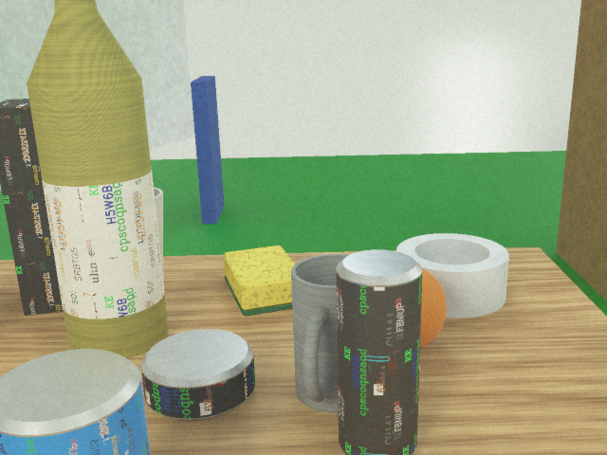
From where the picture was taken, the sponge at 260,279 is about 638 mm away.
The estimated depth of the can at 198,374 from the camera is 466 mm.
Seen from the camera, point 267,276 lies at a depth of 645 mm.
